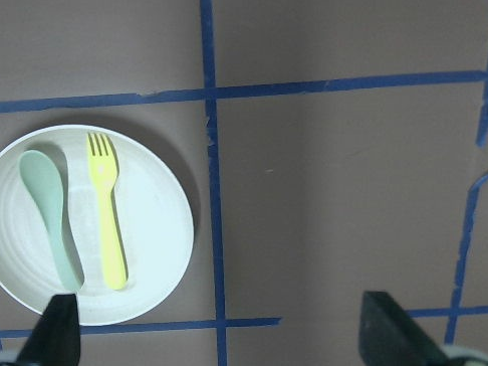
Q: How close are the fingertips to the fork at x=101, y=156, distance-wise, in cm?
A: 27
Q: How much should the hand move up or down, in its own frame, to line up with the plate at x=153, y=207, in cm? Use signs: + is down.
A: 4
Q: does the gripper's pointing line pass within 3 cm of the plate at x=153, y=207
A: no
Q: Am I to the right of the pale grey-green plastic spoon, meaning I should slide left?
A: yes
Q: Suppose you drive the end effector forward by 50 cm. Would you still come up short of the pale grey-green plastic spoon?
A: no
